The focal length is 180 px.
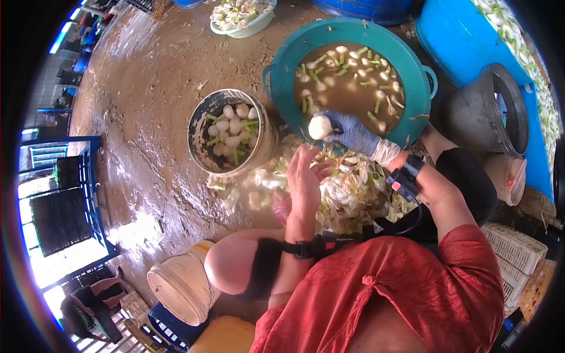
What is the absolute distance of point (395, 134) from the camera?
528 mm

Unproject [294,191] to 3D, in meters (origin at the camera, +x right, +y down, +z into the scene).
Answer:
(0.000, 0.022, 0.326)

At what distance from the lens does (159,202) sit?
78.2 centimetres

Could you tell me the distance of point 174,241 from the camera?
2.636ft

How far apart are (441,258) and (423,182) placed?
0.154 meters

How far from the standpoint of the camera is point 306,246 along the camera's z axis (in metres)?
0.324

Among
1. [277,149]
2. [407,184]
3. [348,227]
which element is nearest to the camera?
[407,184]

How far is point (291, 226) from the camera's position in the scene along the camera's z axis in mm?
328

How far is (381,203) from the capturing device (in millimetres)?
499

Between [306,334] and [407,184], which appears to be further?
[407,184]

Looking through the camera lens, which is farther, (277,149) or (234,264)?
(277,149)

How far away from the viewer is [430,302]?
0.398 feet

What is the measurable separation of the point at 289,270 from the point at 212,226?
57.4 centimetres

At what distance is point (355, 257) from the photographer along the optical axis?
267 millimetres

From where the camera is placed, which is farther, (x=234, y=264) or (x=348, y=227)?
(x=348, y=227)

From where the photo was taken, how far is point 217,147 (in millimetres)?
574

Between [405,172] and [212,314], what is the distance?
1.310 meters

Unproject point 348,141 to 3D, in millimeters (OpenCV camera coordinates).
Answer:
(107, -75, 343)

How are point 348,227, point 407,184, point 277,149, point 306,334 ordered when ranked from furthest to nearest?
point 277,149
point 348,227
point 407,184
point 306,334

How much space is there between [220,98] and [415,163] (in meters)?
0.551

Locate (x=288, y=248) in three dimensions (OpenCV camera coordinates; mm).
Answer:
(-11, 135, 332)

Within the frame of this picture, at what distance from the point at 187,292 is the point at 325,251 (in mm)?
501

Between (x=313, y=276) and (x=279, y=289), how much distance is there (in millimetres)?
94
